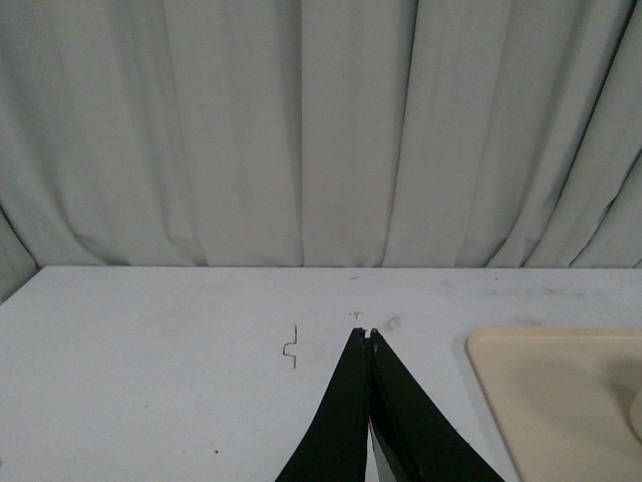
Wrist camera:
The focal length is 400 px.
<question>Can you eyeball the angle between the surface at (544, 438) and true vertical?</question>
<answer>89 degrees</answer>
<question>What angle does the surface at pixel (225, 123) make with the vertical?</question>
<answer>6 degrees</answer>
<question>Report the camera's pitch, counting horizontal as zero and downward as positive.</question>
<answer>29 degrees</answer>
